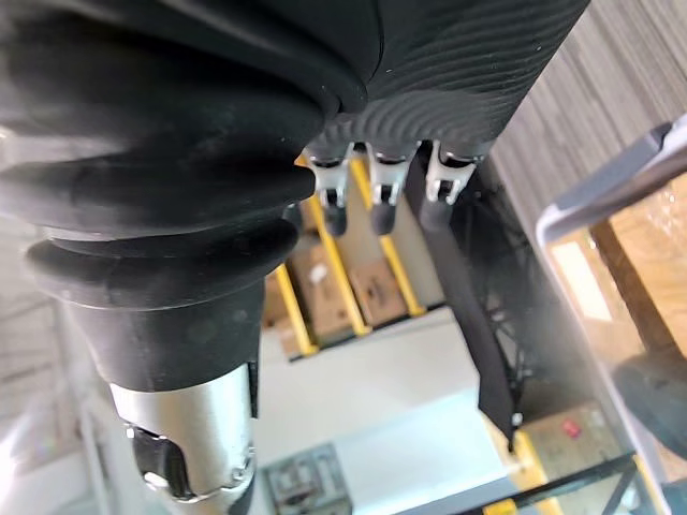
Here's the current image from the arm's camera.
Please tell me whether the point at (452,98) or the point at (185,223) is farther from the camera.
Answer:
The point at (452,98)
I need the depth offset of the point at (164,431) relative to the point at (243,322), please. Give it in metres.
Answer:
0.028 metres
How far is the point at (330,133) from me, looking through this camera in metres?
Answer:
0.124 metres
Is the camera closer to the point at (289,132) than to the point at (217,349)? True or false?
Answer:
True
